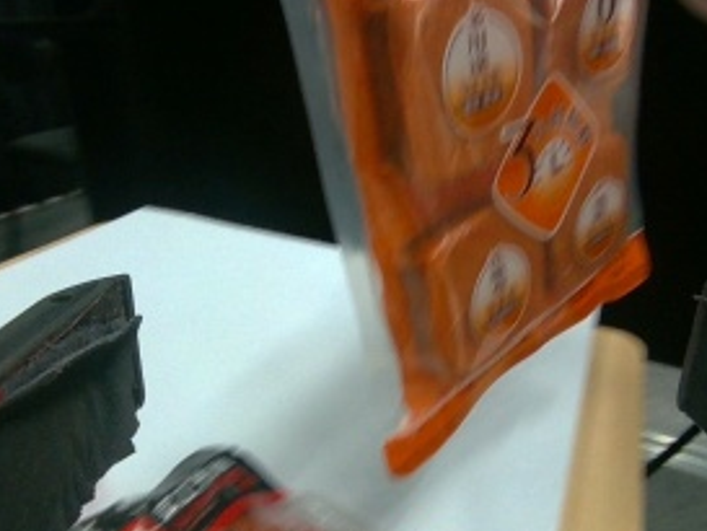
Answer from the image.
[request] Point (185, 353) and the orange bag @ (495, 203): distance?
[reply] 266 mm
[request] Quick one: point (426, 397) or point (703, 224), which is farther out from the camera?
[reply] point (703, 224)
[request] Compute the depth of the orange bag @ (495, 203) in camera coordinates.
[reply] 223 mm
